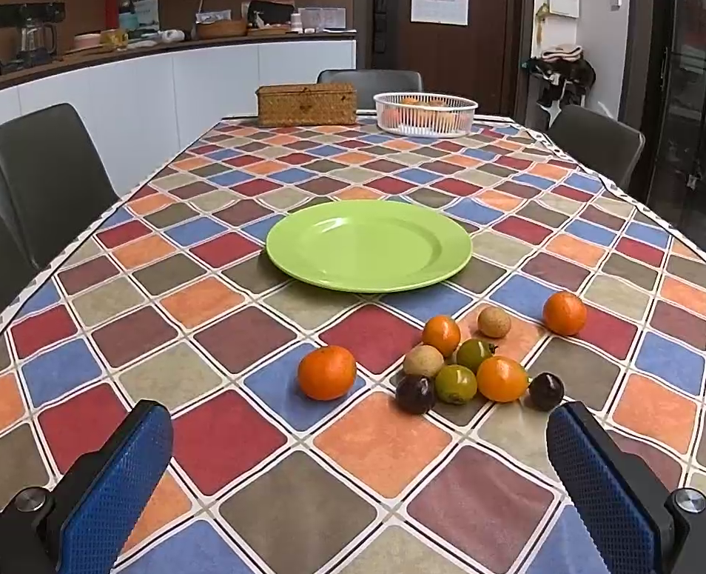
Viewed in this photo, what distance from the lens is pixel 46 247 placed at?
0.910 metres

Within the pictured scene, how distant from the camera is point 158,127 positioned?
1797 millimetres

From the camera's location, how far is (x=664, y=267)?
1.576 feet

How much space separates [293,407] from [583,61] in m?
2.429

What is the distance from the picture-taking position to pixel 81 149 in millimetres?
1071

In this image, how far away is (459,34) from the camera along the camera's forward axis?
227.7 cm

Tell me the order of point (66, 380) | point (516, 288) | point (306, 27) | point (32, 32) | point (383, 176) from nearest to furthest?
point (66, 380) → point (516, 288) → point (383, 176) → point (32, 32) → point (306, 27)

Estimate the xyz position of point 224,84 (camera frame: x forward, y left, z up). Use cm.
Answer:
(197.7, 62.1, 97.1)

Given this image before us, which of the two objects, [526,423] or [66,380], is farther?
[66,380]

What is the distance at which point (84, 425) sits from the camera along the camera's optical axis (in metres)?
0.276

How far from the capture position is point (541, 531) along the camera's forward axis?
214 mm

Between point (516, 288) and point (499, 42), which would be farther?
point (499, 42)

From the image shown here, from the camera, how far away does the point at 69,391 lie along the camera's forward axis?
0.303 m

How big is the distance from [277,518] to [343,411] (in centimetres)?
9.3

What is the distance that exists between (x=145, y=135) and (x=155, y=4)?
0.952m

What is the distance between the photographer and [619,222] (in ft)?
1.985

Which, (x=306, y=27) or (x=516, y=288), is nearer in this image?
(x=516, y=288)

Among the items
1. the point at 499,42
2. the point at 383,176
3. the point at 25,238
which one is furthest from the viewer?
the point at 499,42

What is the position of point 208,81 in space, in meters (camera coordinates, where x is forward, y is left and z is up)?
(1.962, 0.702, 0.987)

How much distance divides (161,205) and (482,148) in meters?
0.675

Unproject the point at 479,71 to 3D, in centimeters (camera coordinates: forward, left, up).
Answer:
(238.8, -73.8, 126.0)

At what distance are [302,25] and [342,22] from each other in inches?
8.08

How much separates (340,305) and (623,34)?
212.9cm
